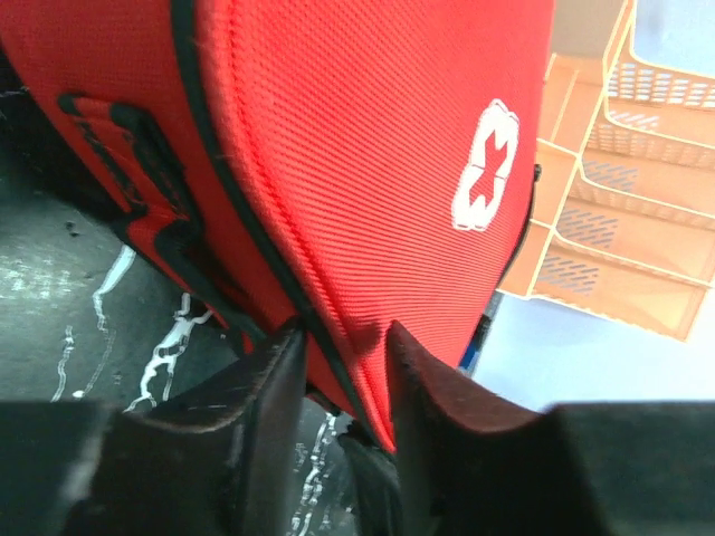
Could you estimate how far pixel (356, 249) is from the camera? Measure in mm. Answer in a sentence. As far as I can tell, pixel (356, 249) is 125mm from the camera.
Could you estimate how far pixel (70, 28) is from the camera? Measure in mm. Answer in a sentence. As far as I can tell, pixel (70, 28) is 95mm from the camera.
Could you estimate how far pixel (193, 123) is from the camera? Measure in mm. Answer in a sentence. As far as I can tell, pixel (193, 123) is 84mm from the camera.
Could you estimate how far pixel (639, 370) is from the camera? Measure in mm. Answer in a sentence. As far as I can tell, pixel (639, 370) is 744mm from the camera.
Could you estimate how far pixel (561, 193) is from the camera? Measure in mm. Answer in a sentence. As far as I can tell, pixel (561, 193) is 475mm from the camera.
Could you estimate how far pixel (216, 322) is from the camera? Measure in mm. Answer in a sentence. As far as I can tell, pixel (216, 322) is 229mm from the camera.
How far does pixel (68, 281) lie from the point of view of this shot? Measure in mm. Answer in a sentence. The z-distance from the camera to pixel (68, 281) is 160mm.
